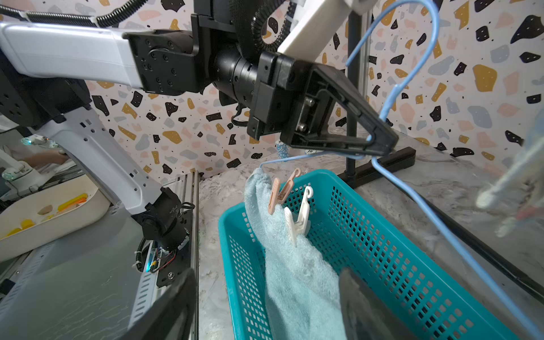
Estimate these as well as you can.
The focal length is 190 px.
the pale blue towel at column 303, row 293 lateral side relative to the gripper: right
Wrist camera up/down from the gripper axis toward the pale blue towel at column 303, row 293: down
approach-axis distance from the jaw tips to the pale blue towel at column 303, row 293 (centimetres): 12.3
